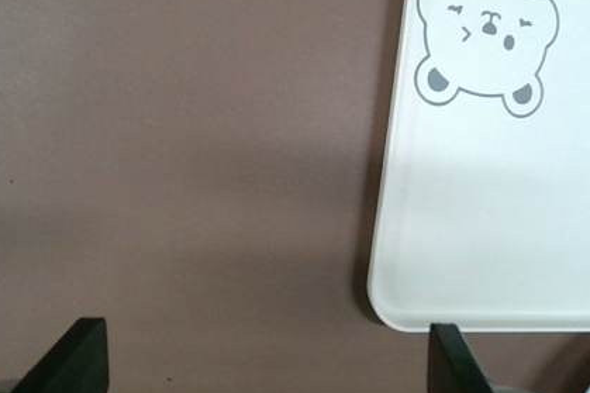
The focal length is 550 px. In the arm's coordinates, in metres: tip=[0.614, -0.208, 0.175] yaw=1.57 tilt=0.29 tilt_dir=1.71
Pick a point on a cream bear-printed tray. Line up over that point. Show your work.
Cream bear-printed tray: at (580, 168)
Going straight down, the gripper lands at: (203, 234)
Offset right in the image ≈ 0.282 m
Offset up in the image ≈ 0.029 m
Image right, in the arm's axes = (cos(yaw), sin(yaw)) = (cos(1.57), sin(1.57)) = (0.001, 1.000)
Image up, in the arm's axes = (-sin(yaw), cos(yaw)) = (-1.000, 0.001)
Move = offset right × image right + offset up × image up = 0.282 × (0.001, 1.000) + 0.029 × (-1.000, 0.001) = (-0.029, 0.282) m
New position = tip + move = (0.614, -0.208) + (-0.029, 0.282) = (0.585, 0.074) m
Length of the move = √((-0.029)² + 0.282²) = 0.283 m
Lined up before moving (within 0.02 m)? 0.283 ≥ 0.02, so no
